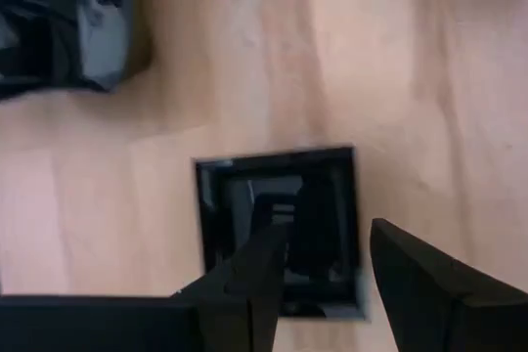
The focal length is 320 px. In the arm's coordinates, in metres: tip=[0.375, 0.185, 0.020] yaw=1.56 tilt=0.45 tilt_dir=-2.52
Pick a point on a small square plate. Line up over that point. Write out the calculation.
Small square plate: at (318, 230)
Spot straight below the gripper: (331, 225)
Gap right in the image ~ -0.005 m
Gap up in the image ~ -0.002 m
Image right, in the arm's axes = (cos(yaw), sin(yaw)) = (cos(1.56), sin(1.56)) = (0.011, 1.000)
Image up, in the arm's axes = (-sin(yaw), cos(yaw)) = (-1.000, 0.011)
Move = gap right * image right + gap up * image up = -0.005 * (0.011, 1.000) + (-0.002) * (-1.000, 0.011) = (0.002, -0.005) m
New position = tip + move = (0.375, 0.185) + (0.002, -0.005) = (0.377, 0.180) m
Distance to move = sqrt(0.002**2 + (-0.005)**2) = 0.005 m
Already lined up (within 0.02 m)? 0.005 < 0.02, so yes
